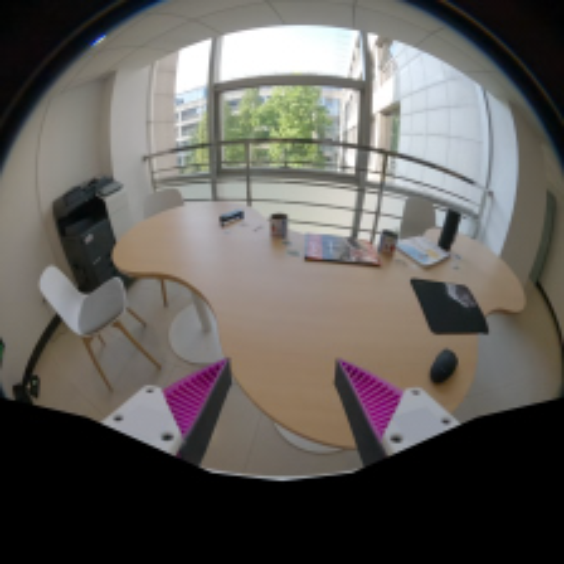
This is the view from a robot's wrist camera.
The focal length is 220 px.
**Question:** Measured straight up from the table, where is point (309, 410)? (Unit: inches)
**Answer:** 0.0 inches

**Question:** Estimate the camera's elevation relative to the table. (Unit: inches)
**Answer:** 15.7 inches

